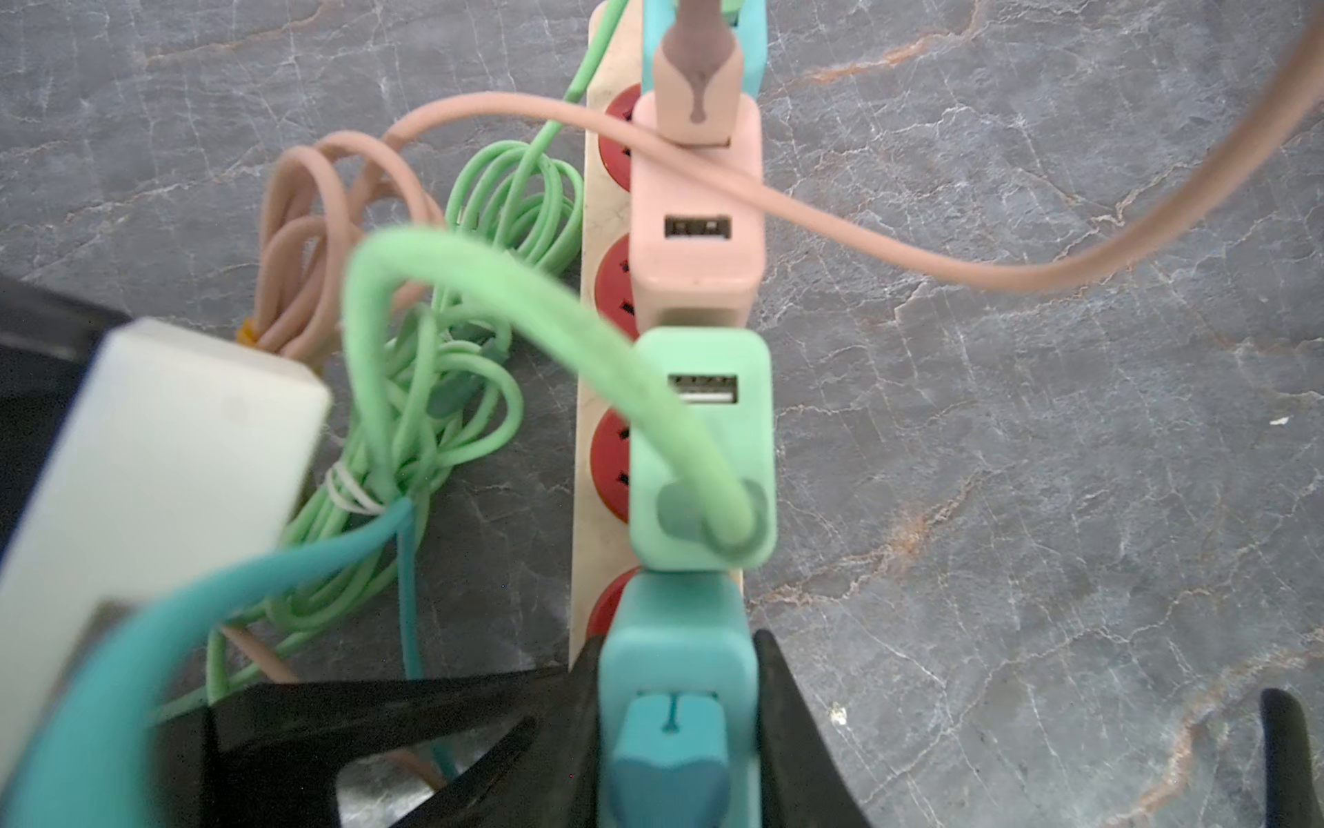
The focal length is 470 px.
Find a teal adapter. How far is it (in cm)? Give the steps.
Location: (678, 662)
Opposite edges: (598, 699), (758, 699)
Size in the image = 758 - 598 = 160 px
True size: about 2.5 cm
Distance from the camera = focal length * true size / size in the image = 470 * 2.5 / 160 = 7.3 cm
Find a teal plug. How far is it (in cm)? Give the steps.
Location: (669, 771)
Opposite edges: (609, 760), (727, 760)
Size in the image = 727 - 609 = 118 px
True size: about 1.6 cm
Distance from the camera = focal length * true size / size in the image = 470 * 1.6 / 118 = 6.4 cm
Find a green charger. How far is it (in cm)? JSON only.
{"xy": [714, 363], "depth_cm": 8.1}
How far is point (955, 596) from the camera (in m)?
0.16
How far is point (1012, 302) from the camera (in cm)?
17.7
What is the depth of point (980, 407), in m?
0.17
